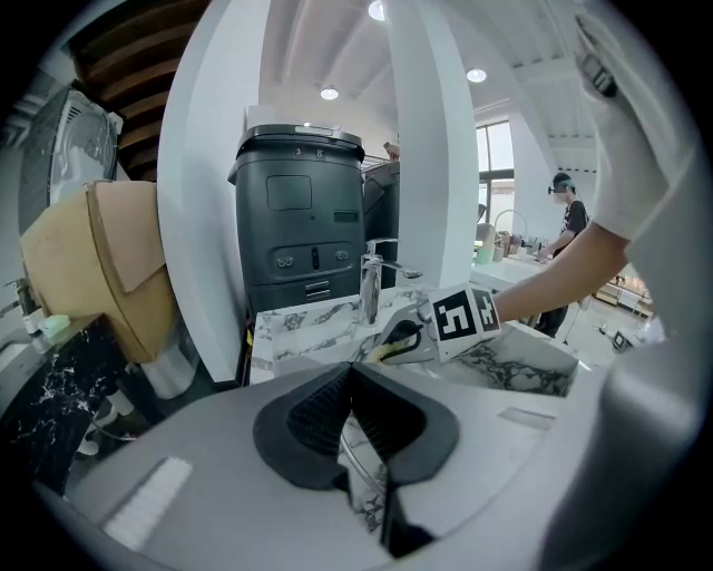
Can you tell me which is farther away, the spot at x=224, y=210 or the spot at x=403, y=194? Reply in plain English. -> Farther: the spot at x=224, y=210
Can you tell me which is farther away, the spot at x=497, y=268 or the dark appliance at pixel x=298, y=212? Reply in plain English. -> Farther: the spot at x=497, y=268
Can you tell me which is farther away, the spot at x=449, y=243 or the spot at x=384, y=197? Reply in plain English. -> Farther: the spot at x=384, y=197
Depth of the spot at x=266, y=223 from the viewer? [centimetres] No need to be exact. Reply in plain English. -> The depth is 53 centimetres.
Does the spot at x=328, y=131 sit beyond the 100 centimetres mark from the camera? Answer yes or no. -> no
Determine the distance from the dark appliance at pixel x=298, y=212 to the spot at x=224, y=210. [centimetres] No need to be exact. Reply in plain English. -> 52 centimetres
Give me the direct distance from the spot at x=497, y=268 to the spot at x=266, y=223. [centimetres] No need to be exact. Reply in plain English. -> About 114 centimetres, straight-line.
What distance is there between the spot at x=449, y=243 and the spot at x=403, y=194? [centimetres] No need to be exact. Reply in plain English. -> Approximately 28 centimetres.
